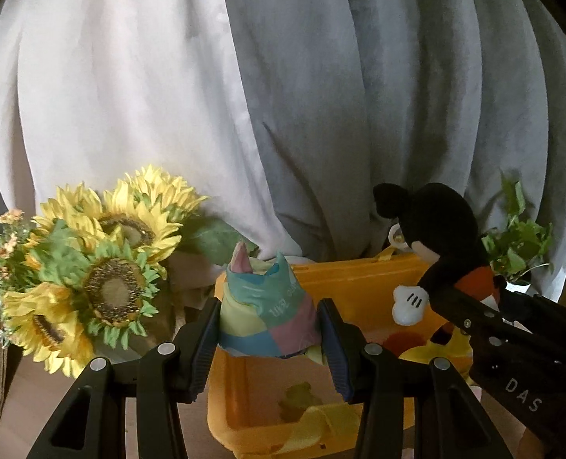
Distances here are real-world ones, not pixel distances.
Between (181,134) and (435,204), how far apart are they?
262mm

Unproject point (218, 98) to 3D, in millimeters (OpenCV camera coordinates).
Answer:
(-77, -164, 258)

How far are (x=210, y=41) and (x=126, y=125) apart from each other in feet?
0.518

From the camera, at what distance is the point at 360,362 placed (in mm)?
70

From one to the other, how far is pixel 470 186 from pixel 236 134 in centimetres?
42.0

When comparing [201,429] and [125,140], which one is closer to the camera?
[201,429]

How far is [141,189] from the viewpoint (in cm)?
20.2

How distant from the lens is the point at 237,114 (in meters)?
0.308

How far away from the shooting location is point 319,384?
26.9 centimetres

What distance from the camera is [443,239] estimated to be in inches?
4.97

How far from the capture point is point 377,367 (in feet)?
0.211

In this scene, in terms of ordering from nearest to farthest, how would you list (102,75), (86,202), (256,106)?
(86,202), (102,75), (256,106)

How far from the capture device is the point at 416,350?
0.514 feet

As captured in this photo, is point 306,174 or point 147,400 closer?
point 147,400

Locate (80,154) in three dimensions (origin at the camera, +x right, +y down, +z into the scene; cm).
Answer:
(-25.7, -10.2, 21.6)

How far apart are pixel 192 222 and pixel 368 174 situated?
240mm

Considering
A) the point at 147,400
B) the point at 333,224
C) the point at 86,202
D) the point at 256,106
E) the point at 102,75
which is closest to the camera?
the point at 147,400

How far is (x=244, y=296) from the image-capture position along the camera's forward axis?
92 millimetres

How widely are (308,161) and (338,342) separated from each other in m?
0.260

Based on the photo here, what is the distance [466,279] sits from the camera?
0.106m

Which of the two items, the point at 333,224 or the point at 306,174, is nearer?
the point at 306,174

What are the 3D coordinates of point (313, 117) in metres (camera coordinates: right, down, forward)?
(0.037, -0.132, 0.260)

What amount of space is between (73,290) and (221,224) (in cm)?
21.4
